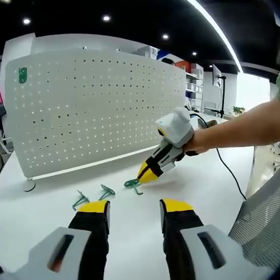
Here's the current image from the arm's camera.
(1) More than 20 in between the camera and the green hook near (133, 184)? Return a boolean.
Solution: false
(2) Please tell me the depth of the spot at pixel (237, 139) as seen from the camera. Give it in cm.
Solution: 21.9 cm
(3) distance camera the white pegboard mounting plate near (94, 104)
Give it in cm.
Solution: 33.2 cm
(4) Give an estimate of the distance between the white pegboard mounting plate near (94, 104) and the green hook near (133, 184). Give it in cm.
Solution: 24.9 cm
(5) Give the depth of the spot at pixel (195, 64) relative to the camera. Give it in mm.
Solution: 3992 mm
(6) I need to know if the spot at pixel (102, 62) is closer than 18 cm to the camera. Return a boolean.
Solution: false
